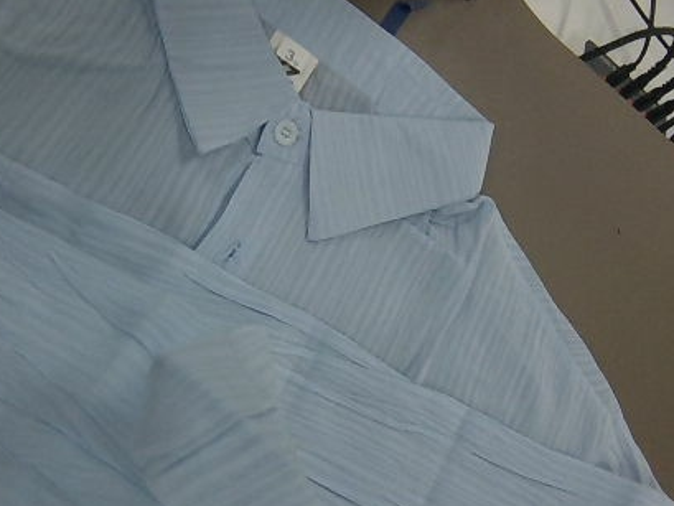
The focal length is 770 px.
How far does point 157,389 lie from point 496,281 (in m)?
0.216

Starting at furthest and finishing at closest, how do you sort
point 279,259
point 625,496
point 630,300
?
point 630,300 > point 625,496 > point 279,259

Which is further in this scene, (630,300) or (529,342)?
(630,300)

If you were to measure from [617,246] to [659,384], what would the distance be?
86 mm

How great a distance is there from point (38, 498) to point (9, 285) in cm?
8.3

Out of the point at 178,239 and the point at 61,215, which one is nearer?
the point at 61,215

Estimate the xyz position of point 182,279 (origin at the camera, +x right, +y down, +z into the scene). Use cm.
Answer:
(-6.7, 1.1, 33.0)

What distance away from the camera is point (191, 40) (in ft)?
1.150

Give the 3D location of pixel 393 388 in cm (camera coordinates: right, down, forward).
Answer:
(2.7, 6.5, 37.0)

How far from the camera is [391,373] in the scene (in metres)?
0.371

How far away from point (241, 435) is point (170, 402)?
1.24 inches

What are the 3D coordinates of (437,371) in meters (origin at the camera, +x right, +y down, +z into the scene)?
(0.050, 0.060, 0.388)

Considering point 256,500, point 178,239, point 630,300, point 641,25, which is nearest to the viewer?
point 256,500

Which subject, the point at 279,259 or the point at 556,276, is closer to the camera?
the point at 279,259

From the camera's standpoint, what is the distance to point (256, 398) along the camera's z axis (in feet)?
0.825

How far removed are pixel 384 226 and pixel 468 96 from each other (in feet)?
0.315

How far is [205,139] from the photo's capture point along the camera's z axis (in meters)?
0.343

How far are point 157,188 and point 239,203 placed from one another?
38mm

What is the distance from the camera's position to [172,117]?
1.125 ft

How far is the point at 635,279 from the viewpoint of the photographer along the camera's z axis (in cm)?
46.6

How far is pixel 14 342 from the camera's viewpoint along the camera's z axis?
11.41 inches

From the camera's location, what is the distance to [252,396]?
9.96 inches

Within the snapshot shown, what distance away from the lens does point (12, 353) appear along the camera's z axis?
0.946 feet
